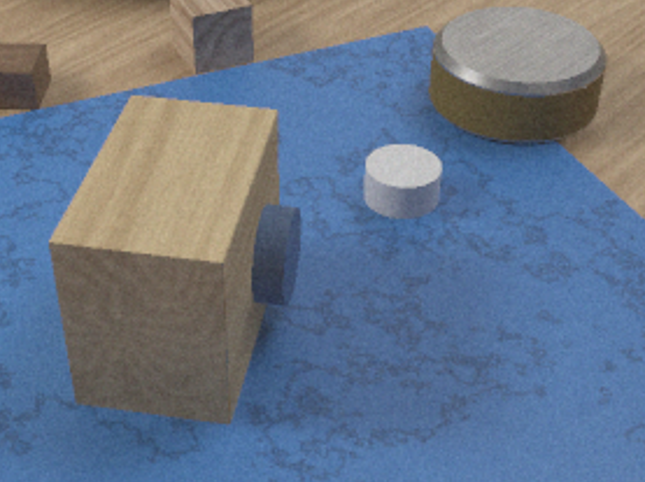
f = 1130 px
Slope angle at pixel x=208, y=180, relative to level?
0°.
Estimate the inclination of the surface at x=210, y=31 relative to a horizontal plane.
90°.
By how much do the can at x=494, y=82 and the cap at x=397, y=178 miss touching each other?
1.7 inches.
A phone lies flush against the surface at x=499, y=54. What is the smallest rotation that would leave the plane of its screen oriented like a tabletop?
0°.
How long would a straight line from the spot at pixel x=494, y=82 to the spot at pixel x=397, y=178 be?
2.9 inches.
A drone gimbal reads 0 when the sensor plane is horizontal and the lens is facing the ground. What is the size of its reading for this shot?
51°.
